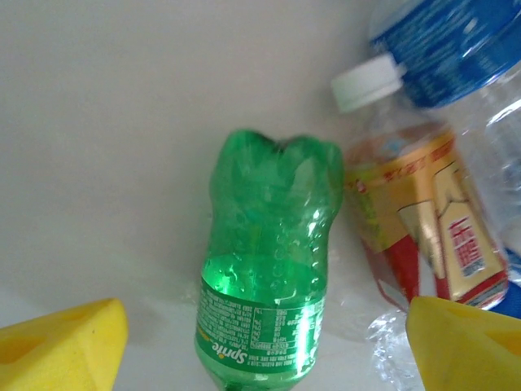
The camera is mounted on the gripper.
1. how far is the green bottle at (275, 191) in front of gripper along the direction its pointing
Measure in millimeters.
49 mm
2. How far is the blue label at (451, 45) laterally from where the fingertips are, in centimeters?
right 7.8 cm
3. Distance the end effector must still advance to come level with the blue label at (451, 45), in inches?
3.1 in
